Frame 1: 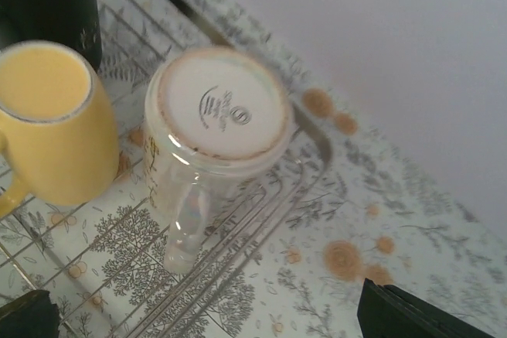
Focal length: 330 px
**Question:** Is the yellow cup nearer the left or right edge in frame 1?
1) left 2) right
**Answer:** 1) left

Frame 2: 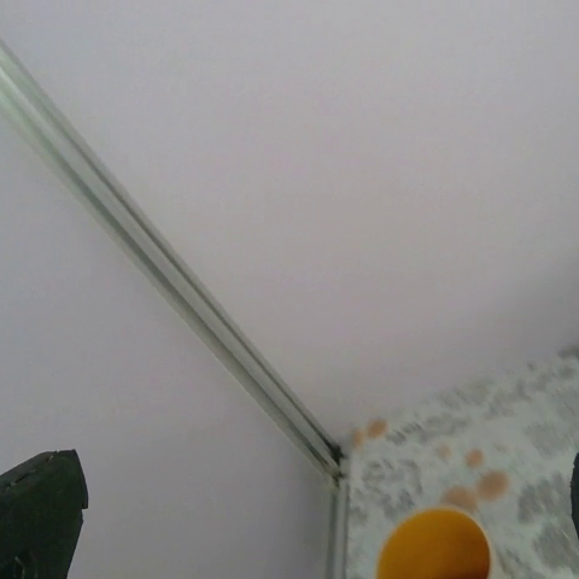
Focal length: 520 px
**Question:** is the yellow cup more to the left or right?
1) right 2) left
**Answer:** 1) right

